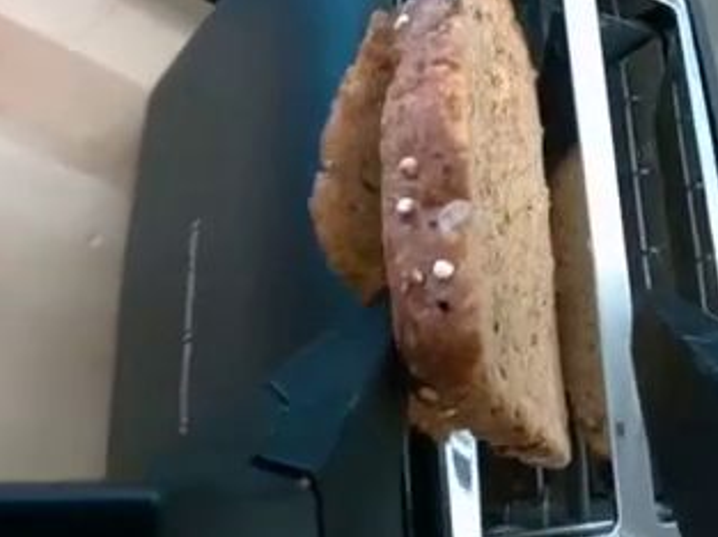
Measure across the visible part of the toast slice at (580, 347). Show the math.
Physical size ≈ 6.6 cm
Opposite edges: (563, 160), (590, 453)
Size in pixels = sqrt((590 - 563)^2 + (453 - 160)^2) = 294 px
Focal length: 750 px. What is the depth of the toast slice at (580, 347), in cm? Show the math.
Distance from the camera = focal length * physical size / size in pixels = 750 * 6.6 / 294 = 16.8 cm
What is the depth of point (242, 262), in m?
0.17
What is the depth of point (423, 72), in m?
0.10
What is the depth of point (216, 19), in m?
0.22
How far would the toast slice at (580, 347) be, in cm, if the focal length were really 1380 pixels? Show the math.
Distance from the camera = focal length * physical size / size in pixels = 1380 * 6.6 / 294 = 31.0 cm
